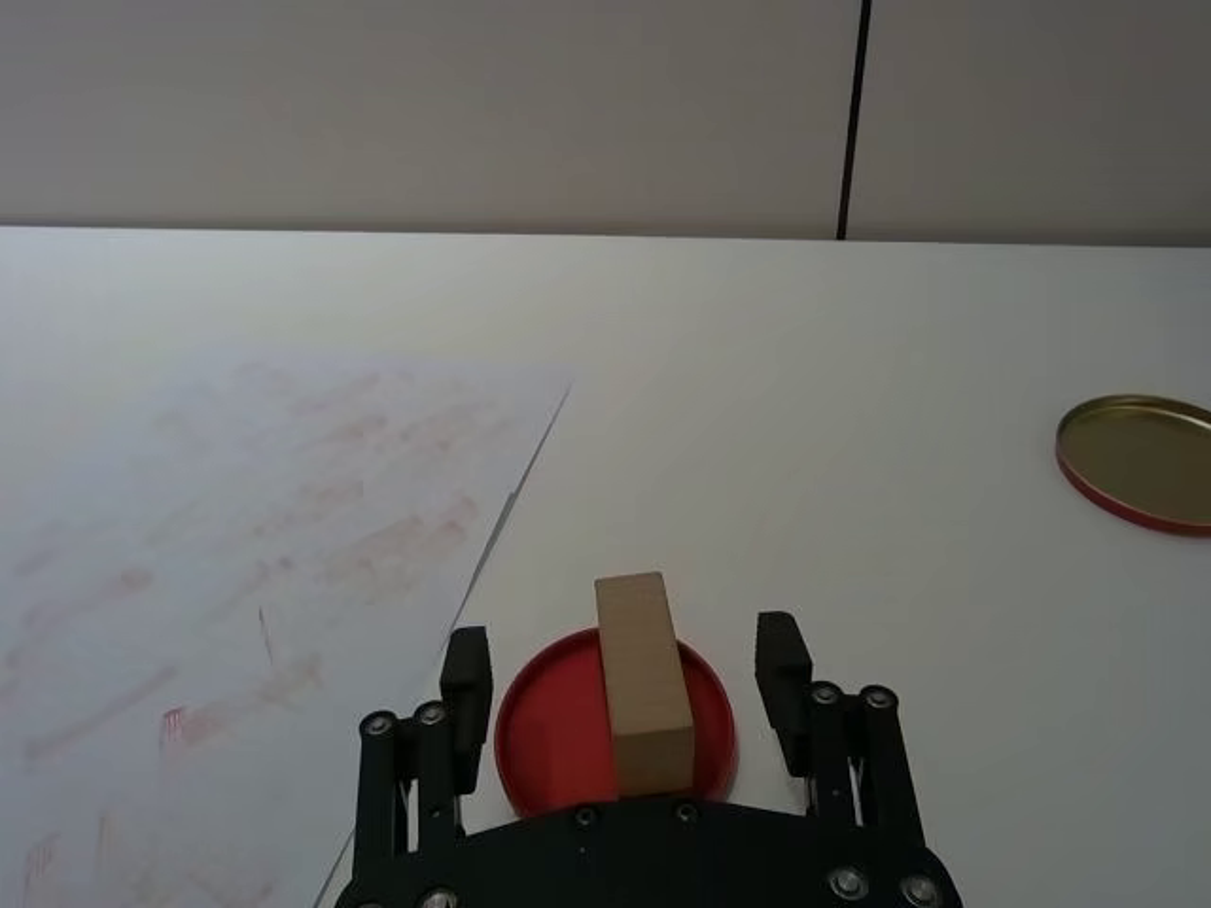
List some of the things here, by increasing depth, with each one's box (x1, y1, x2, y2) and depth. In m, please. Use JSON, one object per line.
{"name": "wooden block", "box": [594, 573, 694, 796], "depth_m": 0.168}
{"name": "red round lid", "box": [496, 628, 738, 817], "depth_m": 0.208}
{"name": "white paper sheet", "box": [0, 354, 568, 908], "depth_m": 0.254}
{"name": "gold metal lid", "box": [1056, 395, 1211, 535], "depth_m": 0.263}

